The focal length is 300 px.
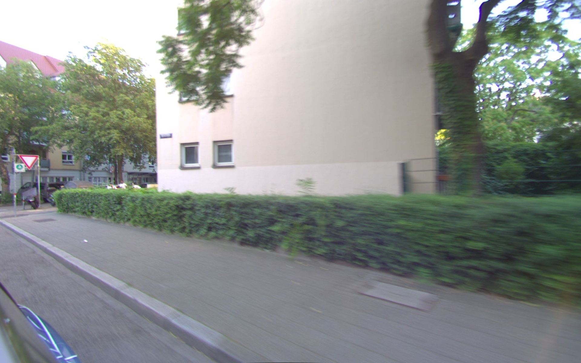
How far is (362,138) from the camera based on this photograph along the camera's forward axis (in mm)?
10372

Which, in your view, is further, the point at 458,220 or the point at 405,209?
the point at 405,209

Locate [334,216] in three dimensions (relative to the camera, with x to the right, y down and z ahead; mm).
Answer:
(784, 563, 4903)

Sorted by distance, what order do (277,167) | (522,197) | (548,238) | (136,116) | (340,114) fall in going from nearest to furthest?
(548,238), (522,197), (340,114), (277,167), (136,116)

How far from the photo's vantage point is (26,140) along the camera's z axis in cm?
2704

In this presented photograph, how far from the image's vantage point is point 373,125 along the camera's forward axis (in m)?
10.2

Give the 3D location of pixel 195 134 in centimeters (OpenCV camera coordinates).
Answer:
(-377, -185, 1256)

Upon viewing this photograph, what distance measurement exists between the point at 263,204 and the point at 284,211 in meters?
0.63

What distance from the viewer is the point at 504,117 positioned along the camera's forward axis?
32.4 meters

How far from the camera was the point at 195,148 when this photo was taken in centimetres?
1525

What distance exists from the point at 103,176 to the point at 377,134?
43021mm

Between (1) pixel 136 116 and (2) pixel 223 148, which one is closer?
(2) pixel 223 148

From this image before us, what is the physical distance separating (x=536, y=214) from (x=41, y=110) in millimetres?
33383

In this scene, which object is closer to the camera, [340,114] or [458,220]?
[458,220]

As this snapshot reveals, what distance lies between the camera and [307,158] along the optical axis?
11.0 metres

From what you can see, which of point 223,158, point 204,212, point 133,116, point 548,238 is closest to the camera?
point 548,238

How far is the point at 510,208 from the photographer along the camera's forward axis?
3.44 meters

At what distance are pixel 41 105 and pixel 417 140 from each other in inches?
1236

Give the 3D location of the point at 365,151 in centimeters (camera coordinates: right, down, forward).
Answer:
(274, -96, 1036)

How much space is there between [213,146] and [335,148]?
5.01 meters

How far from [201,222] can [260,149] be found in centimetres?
468

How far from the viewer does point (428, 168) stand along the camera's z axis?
9.71 m

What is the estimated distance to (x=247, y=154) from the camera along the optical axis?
11.8m
